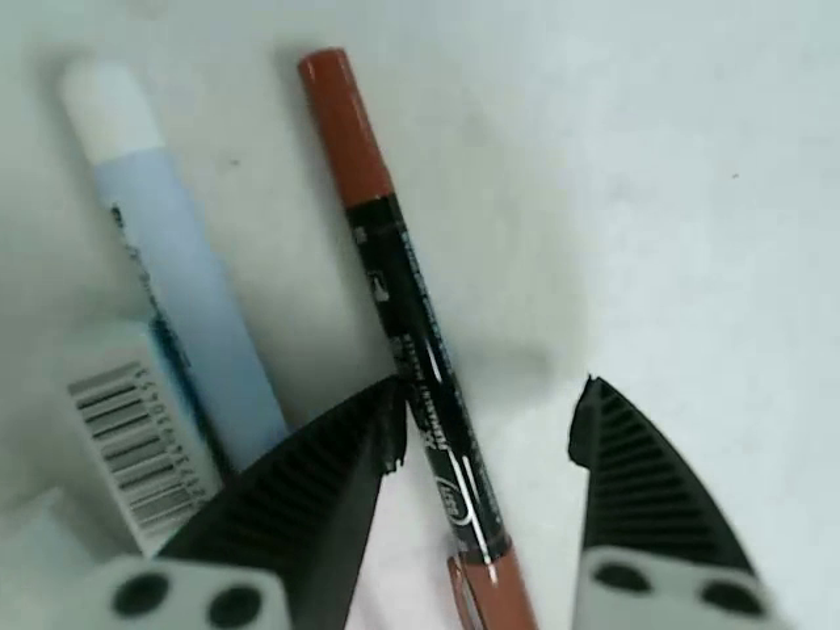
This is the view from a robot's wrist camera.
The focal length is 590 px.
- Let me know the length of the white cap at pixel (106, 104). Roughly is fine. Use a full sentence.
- In real life, the white cap at pixel (106, 104) is about 2cm long.
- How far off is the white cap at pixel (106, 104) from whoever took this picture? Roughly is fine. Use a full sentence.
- From where the picture was taken, the white cap at pixel (106, 104) is about 11cm away.
